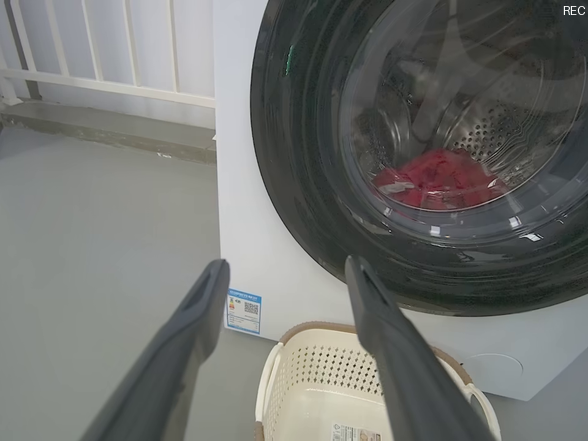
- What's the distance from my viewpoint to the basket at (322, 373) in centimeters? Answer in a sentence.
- The basket at (322, 373) sits about 49.7 centimetres away.
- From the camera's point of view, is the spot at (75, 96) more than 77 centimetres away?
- yes
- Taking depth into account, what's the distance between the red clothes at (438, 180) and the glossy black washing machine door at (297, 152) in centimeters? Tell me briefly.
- About 22.7 centimetres, straight-line.
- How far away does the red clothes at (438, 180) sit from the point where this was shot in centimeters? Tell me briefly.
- Estimated at 42.6 centimetres.
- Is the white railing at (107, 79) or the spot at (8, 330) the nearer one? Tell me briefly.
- Should be the spot at (8, 330).
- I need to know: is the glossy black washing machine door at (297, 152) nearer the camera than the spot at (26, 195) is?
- yes
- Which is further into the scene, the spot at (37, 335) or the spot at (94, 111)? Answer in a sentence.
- The spot at (94, 111) sits farther back.
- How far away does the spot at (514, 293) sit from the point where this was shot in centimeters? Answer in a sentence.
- Its depth is about 33.9 centimetres.
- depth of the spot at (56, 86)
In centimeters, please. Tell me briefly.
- Roughly 114.5 centimetres from the viewpoint.
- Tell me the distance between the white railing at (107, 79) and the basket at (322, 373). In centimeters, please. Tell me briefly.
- Looks like 116.8 centimetres.
